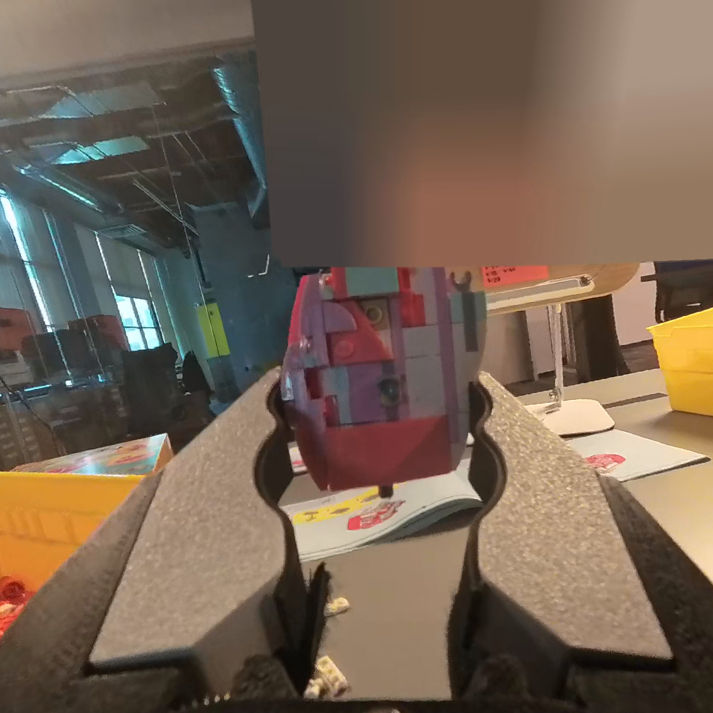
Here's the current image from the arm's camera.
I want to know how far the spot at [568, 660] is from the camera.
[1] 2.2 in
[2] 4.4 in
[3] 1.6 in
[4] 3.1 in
1
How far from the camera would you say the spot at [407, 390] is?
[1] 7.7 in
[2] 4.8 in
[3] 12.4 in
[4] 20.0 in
2
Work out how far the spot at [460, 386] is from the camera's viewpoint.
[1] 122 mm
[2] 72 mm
1
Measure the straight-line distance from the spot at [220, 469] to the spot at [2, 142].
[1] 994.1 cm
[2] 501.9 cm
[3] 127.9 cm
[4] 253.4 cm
2
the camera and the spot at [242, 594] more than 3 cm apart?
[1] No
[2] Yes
2
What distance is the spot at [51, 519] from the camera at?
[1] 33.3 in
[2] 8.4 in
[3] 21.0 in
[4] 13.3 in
4
